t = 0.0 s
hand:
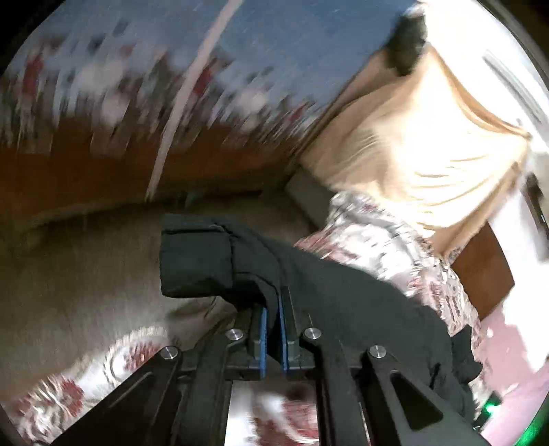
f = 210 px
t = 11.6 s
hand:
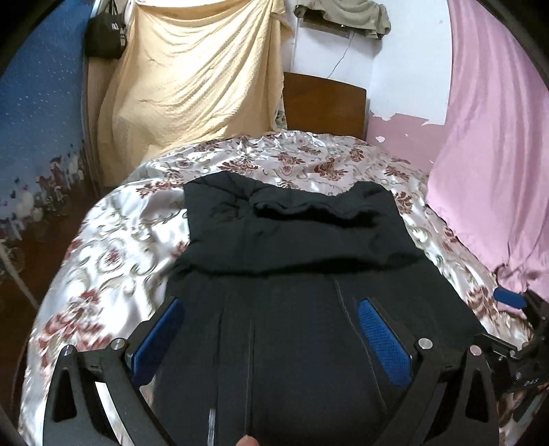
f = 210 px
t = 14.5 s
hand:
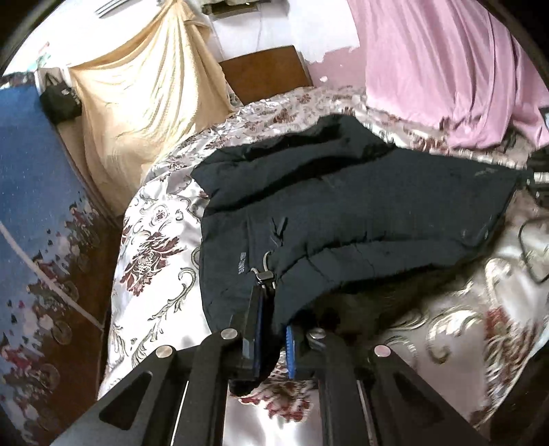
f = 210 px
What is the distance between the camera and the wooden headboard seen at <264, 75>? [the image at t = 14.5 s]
It's roughly 1.416 m from the lens.
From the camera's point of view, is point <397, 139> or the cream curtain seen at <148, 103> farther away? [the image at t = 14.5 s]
The farther one is the cream curtain seen at <148, 103>.
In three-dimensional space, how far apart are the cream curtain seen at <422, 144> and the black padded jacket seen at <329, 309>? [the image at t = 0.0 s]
I'd say 1.176 m.
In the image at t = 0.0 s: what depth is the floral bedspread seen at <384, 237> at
The camera is 0.398 m from the floral bedspread seen at <384, 237>.
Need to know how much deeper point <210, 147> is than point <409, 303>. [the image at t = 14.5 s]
It's 0.663 m farther away.
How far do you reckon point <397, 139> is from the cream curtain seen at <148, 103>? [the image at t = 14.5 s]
They're about 1.446 m apart.
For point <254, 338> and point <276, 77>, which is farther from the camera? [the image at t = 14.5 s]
It would be point <276, 77>.
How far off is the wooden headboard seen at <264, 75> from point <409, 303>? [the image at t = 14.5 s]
Straight line: 1.932 m.
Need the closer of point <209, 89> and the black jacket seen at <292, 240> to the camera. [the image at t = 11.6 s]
I'd say the black jacket seen at <292, 240>.
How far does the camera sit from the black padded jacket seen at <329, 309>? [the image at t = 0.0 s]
The black padded jacket seen at <329, 309> sits about 0.189 m away.
